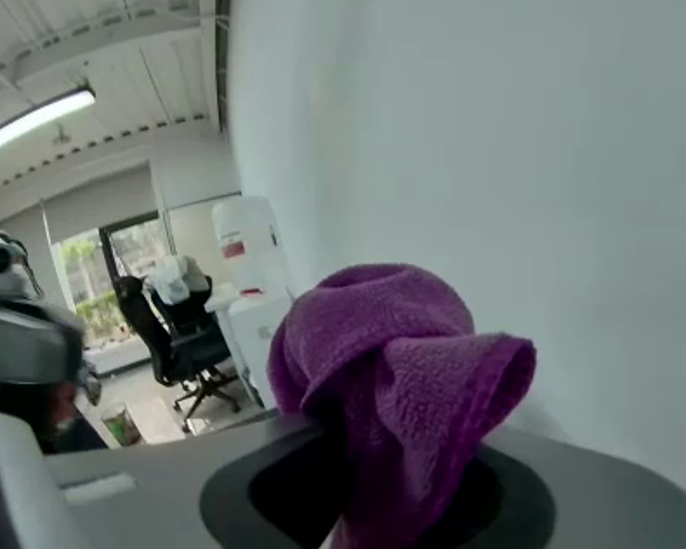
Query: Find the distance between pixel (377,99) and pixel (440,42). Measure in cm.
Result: Just about 11.3cm.
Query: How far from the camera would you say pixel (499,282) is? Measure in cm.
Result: It's roughly 19.2cm from the lens.
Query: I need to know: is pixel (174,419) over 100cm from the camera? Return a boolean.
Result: True
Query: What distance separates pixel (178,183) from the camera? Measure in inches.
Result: 130.7in.
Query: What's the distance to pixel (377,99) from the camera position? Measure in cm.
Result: Estimated at 27.6cm.
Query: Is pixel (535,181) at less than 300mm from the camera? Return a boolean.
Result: True
